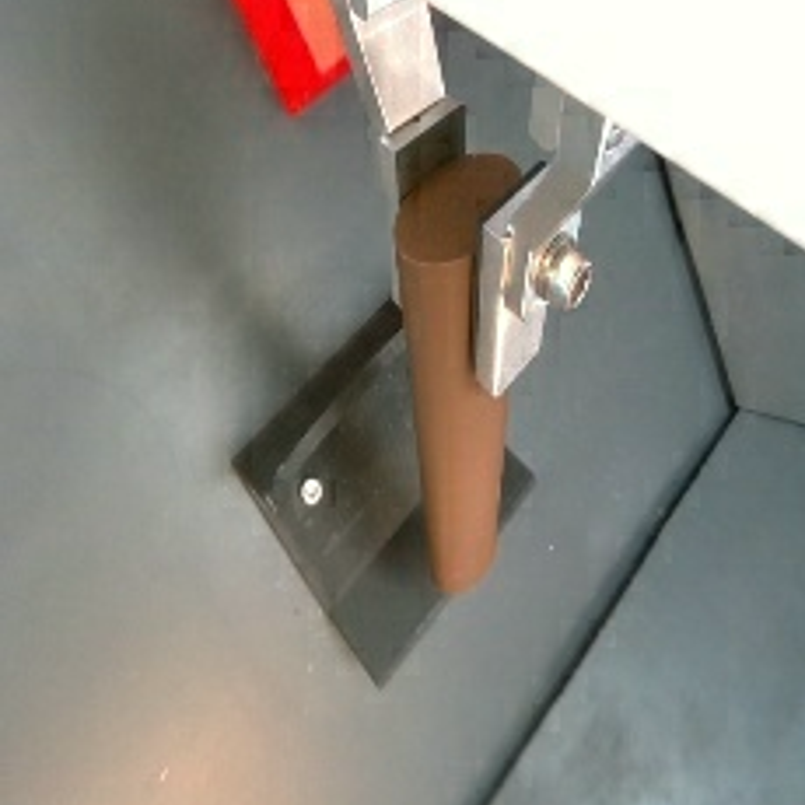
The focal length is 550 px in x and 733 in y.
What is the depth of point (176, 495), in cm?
25.0
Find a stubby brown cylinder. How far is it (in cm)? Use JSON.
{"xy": [463, 432], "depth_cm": 16.0}
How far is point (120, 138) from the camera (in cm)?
23.2
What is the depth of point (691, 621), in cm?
37.9
